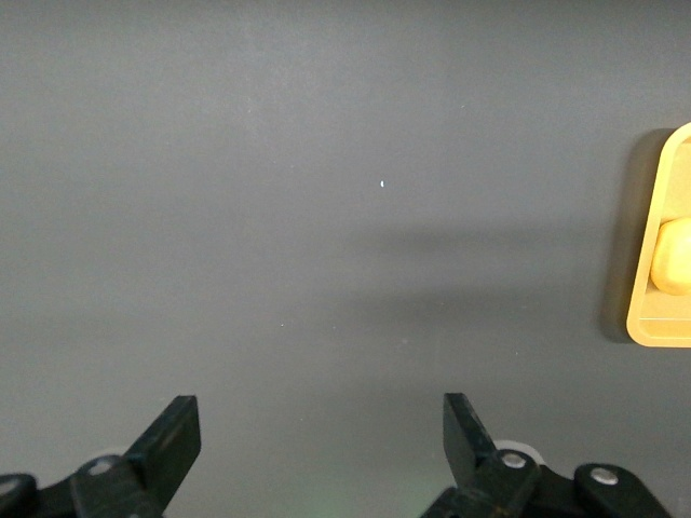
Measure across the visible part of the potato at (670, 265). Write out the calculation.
Real size ≈ 8.3 cm
Opposite edges: (670, 221), (670, 294)
Size in the image = 294 - 221 = 73 px
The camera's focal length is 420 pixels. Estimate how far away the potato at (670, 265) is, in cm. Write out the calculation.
Depth = focal length × real size / size in the image = 420 × 8.3 / 73 = 47.8 cm
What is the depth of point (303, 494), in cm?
60.1
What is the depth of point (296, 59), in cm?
45.2
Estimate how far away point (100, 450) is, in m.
0.59
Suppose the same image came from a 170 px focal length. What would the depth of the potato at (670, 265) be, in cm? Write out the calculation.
Depth = focal length × real size / size in the image = 170 × 8.3 / 73 = 19.3 cm
